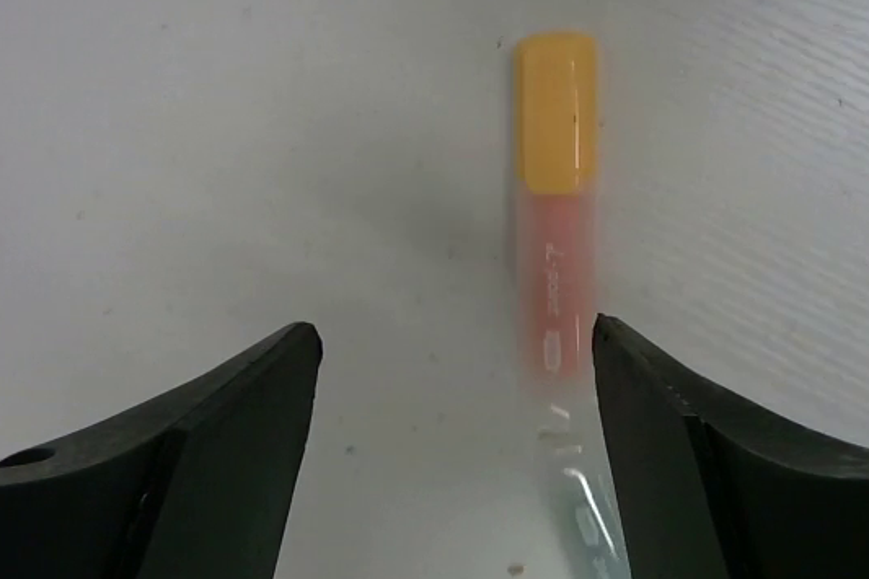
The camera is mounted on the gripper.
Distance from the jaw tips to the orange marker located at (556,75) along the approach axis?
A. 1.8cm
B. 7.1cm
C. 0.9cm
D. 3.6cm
B
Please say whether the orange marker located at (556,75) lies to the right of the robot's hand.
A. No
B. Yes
B
